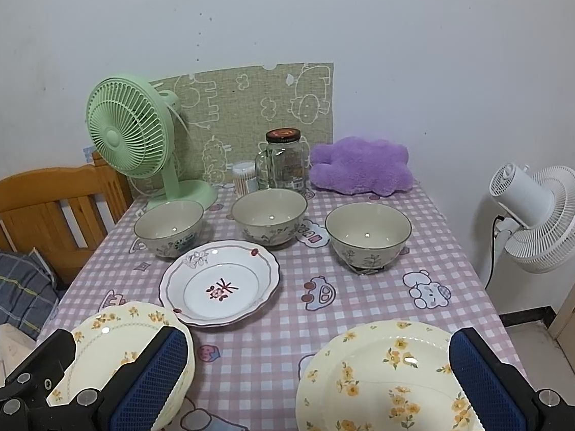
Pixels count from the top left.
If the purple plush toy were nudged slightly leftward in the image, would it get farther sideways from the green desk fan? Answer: no
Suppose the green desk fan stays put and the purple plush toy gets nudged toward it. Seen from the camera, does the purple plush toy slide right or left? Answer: left
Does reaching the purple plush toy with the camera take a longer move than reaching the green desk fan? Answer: yes
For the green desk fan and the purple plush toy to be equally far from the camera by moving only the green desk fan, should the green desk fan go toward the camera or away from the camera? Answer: away from the camera
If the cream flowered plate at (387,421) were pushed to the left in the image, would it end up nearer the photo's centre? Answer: yes
